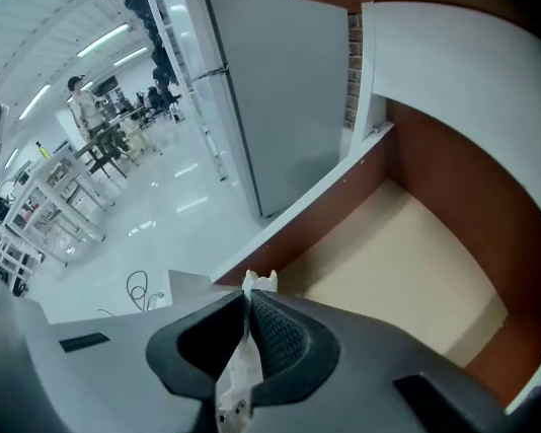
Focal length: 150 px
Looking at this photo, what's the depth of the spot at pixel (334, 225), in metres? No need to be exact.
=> roughly 0.22 m
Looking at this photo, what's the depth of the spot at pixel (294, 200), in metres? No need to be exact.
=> roughly 0.87 m
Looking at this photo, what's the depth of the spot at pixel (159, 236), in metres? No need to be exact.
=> roughly 0.87 m
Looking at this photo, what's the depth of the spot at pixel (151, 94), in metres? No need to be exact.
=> roughly 2.53 m
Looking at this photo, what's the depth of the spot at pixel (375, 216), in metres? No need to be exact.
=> roughly 0.20 m
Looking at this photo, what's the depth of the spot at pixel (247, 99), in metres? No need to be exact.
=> roughly 0.39 m
